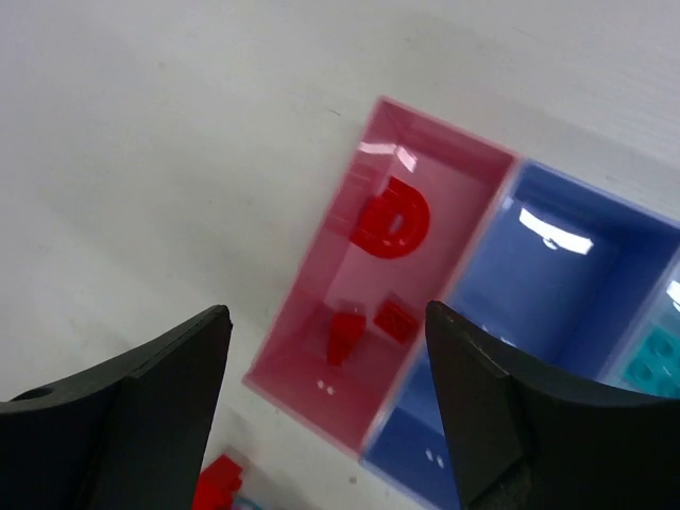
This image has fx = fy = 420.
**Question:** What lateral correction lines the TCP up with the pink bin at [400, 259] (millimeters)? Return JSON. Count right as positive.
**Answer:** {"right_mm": 43}

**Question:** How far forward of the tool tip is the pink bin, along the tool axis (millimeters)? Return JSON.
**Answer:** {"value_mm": 91}

